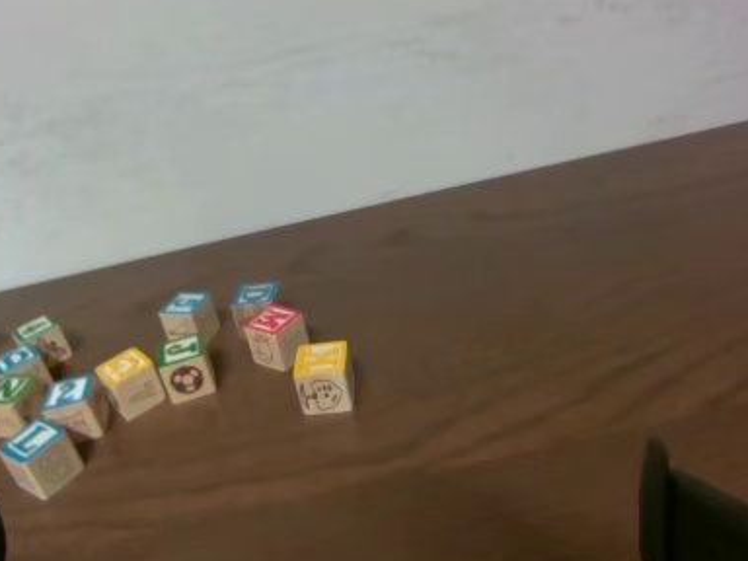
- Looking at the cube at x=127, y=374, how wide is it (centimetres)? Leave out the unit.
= 3.2
